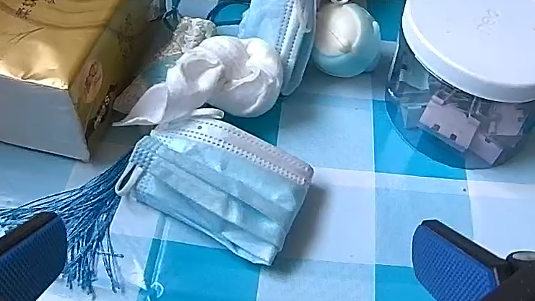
Question: Would shoving the white-lidded jar leftward bring it closer to the middle of the picture?
(A) no
(B) yes
Answer: (B)

Question: From the camera's own point of view, is the white-lidded jar toward its left or right?
(A) right
(B) left
Answer: (A)

